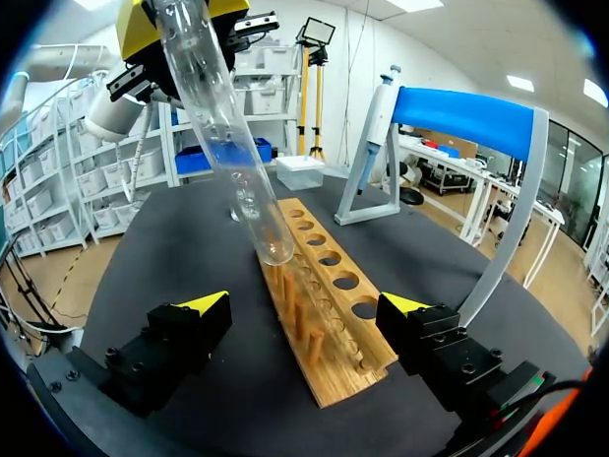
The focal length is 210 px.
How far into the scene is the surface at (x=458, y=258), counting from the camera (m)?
0.30
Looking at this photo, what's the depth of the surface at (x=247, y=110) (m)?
1.51
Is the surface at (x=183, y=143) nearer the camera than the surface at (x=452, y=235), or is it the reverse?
surface at (x=452, y=235)
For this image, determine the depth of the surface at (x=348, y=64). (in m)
1.96
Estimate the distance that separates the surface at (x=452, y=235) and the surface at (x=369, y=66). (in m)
2.83
